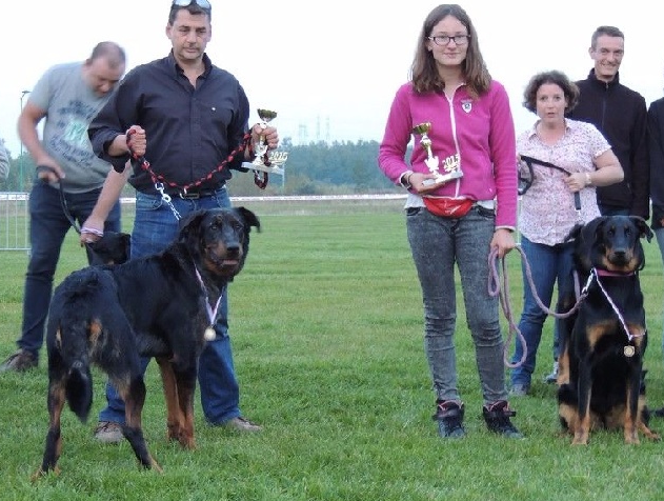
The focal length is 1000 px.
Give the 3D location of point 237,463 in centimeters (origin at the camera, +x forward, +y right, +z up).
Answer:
(489, -46, -104)

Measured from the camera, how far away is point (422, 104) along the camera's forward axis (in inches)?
214

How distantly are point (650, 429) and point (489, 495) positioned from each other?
187 cm

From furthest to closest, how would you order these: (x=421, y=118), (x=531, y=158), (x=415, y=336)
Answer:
(x=415, y=336) > (x=531, y=158) > (x=421, y=118)

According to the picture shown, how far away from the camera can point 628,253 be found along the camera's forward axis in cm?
559

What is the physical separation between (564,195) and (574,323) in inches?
42.7

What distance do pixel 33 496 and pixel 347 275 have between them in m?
10.7

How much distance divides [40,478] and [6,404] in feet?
6.51

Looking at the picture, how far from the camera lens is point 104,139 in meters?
5.45

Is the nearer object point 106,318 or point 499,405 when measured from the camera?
point 106,318

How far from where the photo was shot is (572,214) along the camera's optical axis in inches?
263

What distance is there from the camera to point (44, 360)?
7.93m

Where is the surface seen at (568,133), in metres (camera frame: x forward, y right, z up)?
(6.75, 1.60, 0.79)

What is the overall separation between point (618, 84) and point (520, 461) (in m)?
3.24

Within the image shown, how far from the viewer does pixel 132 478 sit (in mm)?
4510

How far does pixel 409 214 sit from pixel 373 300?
21.3ft

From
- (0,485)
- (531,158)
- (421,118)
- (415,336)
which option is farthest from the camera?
(415,336)

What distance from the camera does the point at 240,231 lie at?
5.38 meters

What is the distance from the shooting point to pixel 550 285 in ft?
22.9

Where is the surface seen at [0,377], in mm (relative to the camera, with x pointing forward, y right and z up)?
(7134, -2360, -903)

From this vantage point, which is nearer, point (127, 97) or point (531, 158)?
point (127, 97)

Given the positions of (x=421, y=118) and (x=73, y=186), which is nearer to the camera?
(x=421, y=118)

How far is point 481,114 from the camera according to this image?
5.37 metres
